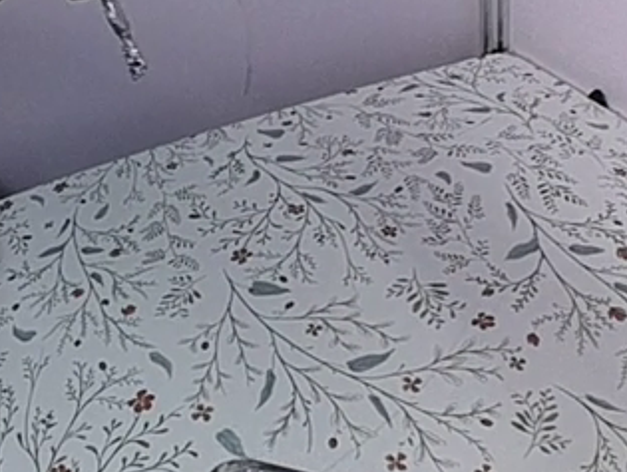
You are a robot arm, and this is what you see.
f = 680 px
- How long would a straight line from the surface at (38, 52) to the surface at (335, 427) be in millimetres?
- Approximately 516 mm.
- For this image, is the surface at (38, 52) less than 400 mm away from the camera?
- no
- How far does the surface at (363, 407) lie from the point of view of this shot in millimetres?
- Its depth is about 428 mm.
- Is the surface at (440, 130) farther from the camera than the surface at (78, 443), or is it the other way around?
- It would be the surface at (440, 130).
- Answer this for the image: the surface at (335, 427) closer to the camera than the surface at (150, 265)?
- yes
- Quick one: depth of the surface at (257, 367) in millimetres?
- I'd estimate 462 mm.
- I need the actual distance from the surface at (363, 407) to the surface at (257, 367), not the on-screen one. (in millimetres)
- ~81 mm
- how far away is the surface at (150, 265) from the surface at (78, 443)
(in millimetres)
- Estimated: 186 mm.
